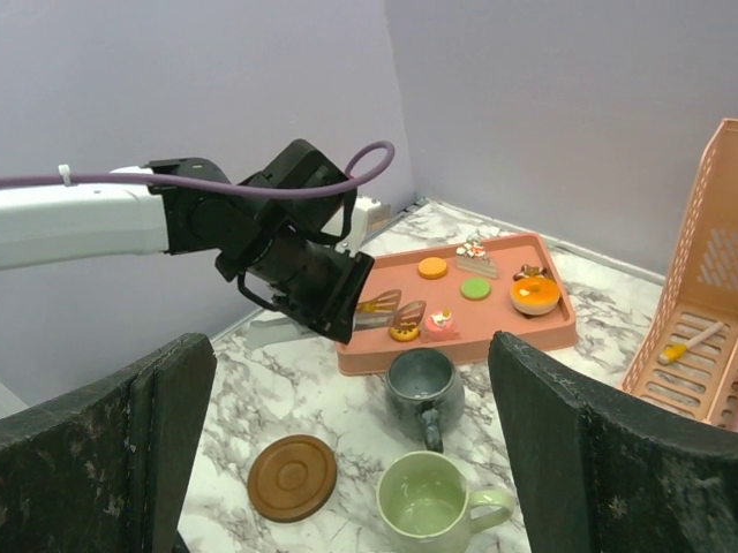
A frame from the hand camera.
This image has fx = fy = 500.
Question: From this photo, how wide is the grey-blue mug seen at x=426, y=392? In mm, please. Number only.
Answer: 97

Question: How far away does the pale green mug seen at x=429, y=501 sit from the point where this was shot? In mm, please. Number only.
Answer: 523

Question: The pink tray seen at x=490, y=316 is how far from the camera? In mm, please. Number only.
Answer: 731

